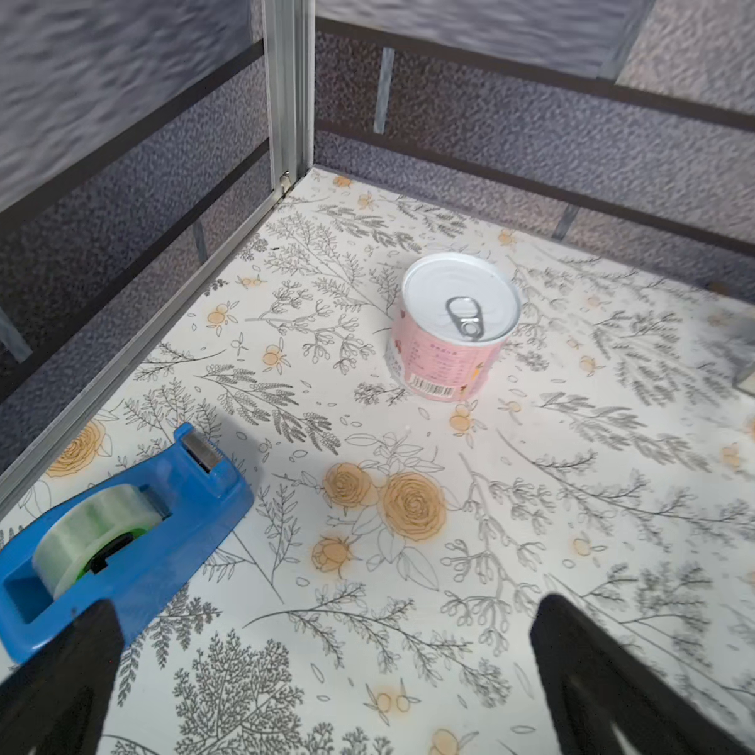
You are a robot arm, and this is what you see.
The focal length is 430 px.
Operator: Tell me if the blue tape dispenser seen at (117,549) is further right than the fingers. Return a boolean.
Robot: False
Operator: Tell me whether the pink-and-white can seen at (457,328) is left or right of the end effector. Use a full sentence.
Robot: To reach the pink-and-white can seen at (457,328), the hand has to go right.
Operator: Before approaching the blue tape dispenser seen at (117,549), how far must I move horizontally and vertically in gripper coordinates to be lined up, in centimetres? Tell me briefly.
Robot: It's 9.4 cm left and 6.6 cm down.
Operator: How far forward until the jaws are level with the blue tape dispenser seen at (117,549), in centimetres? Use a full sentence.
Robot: The gripper's remaining advance to be level with the blue tape dispenser seen at (117,549) is 7.7 cm.
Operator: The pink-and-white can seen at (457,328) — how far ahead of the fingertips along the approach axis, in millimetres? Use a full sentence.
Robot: Along the tool axis, the pink-and-white can seen at (457,328) sits beyond the tool tip by 176 mm.
